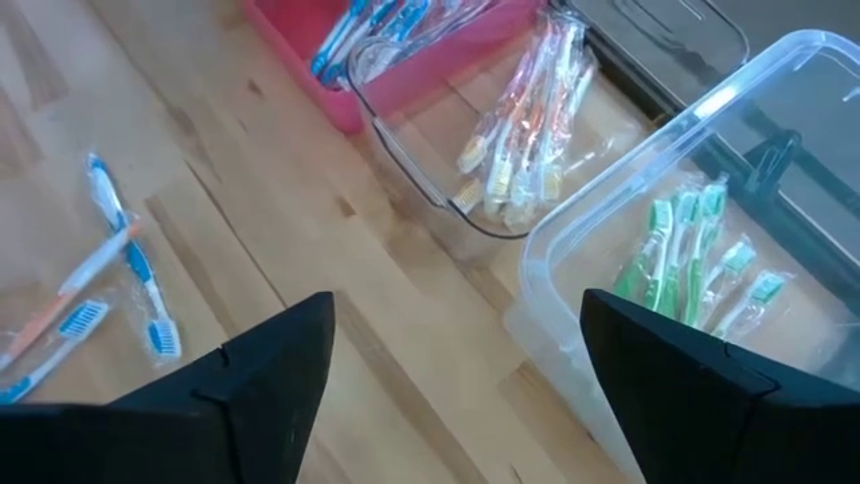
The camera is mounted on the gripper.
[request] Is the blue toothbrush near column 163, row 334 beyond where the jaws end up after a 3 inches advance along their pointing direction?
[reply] Yes.
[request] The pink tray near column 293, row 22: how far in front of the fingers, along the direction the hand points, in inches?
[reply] 14.4 inches in the pointing direction.
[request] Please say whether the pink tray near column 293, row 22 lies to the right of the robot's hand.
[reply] No.
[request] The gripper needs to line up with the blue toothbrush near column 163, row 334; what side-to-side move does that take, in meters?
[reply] 0.198 meters left or so.
